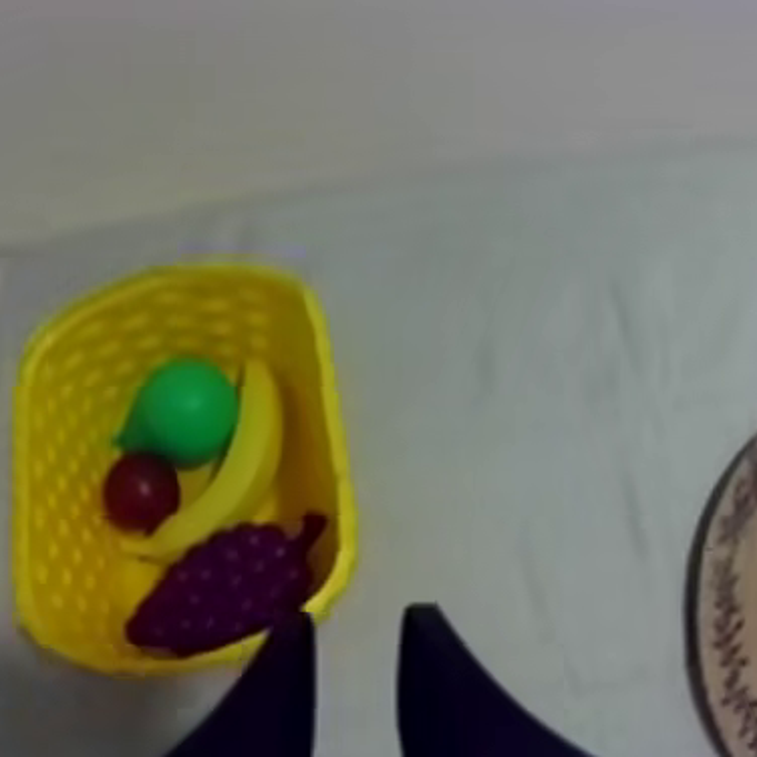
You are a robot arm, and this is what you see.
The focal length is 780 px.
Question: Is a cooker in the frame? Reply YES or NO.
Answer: NO

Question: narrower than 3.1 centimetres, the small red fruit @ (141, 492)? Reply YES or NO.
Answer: NO

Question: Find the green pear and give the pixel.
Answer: (182, 409)

